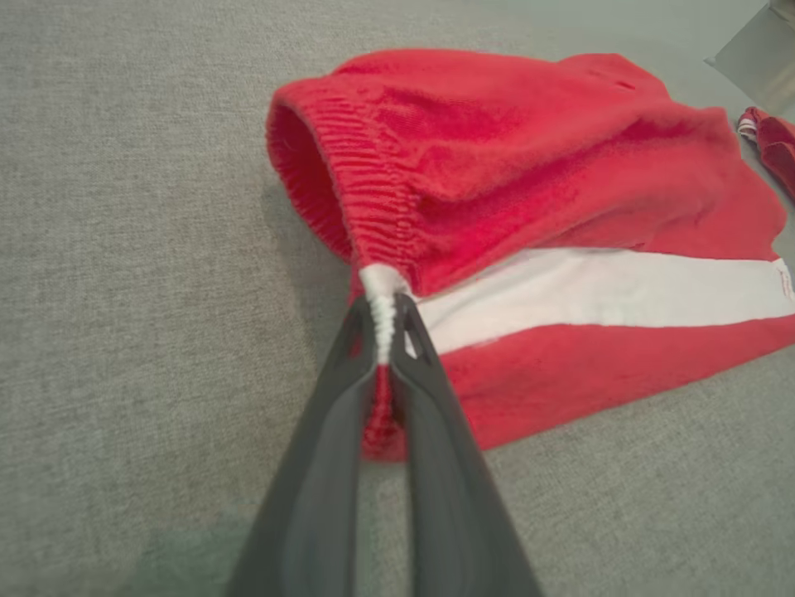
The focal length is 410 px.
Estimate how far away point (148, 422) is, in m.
0.110
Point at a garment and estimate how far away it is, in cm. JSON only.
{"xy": [522, 193], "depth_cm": 12.7}
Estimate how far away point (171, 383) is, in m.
0.116
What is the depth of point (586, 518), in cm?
13.7
